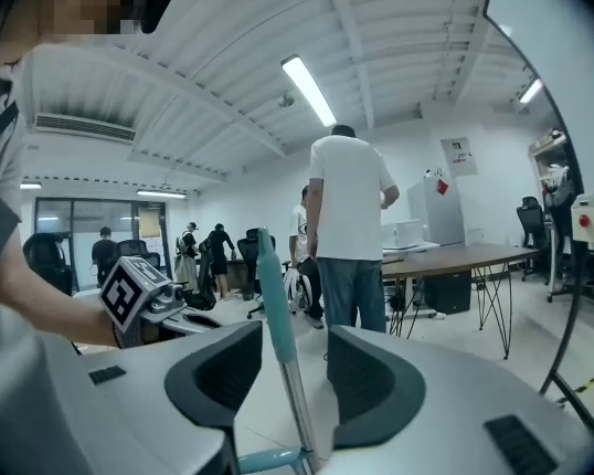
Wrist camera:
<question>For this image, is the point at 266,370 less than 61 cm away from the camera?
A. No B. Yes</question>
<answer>A</answer>
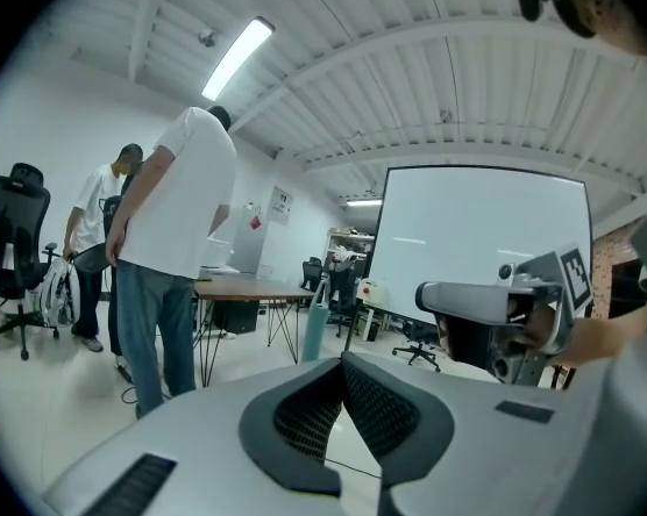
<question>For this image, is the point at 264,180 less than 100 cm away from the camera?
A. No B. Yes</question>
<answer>A</answer>
